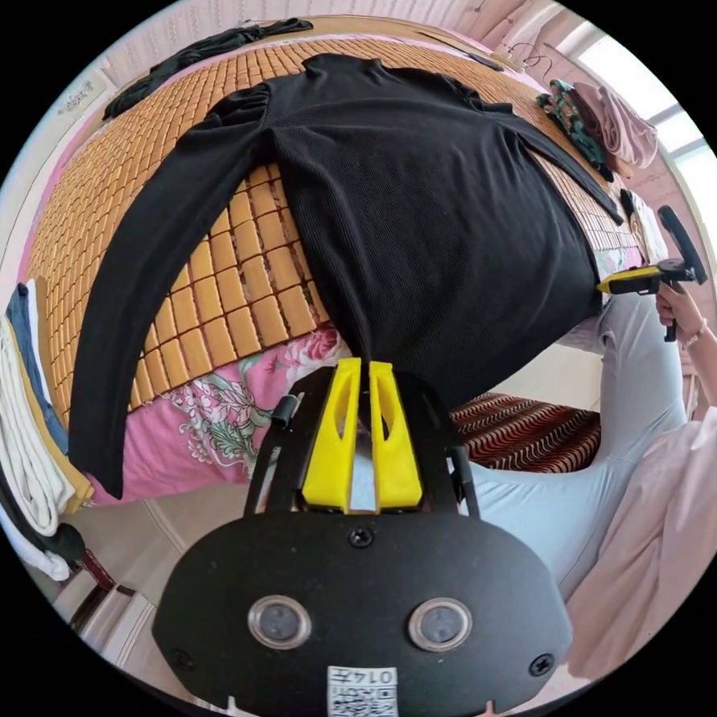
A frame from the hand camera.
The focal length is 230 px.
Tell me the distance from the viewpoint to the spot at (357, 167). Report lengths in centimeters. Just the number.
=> 15.7
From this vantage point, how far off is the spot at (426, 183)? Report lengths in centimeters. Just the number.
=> 16.9
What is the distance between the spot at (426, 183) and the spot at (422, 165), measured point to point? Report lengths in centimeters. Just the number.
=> 2.3
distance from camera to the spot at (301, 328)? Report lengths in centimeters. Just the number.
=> 17.2
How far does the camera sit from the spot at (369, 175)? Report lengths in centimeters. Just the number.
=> 16.2
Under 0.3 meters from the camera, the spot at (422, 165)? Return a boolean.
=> True
